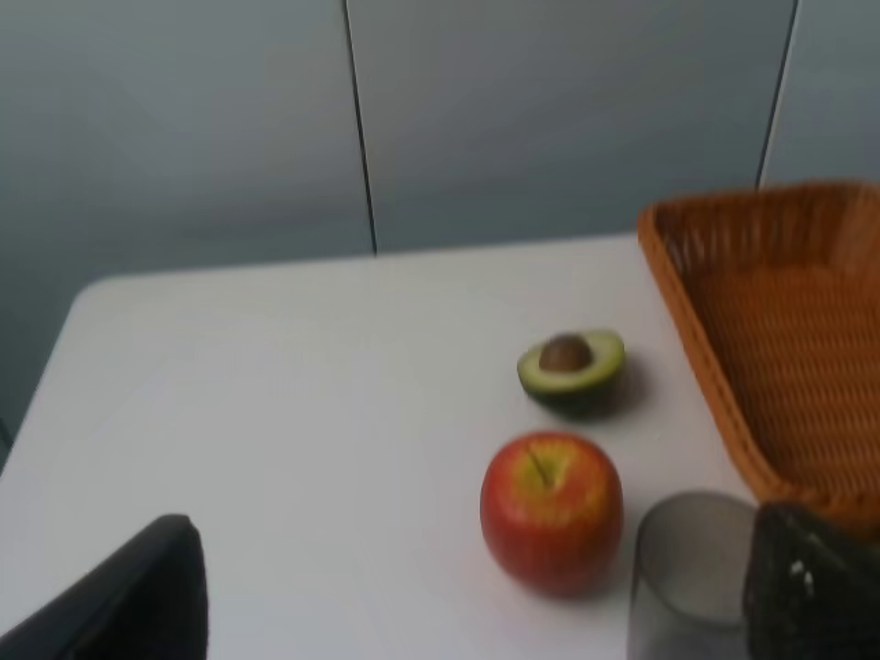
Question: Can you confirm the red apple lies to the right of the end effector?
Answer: Yes

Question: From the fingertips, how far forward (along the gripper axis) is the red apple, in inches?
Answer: 10.1 in

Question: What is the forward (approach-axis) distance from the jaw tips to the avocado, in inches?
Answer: 15.2 in

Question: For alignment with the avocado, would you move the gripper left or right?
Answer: Right

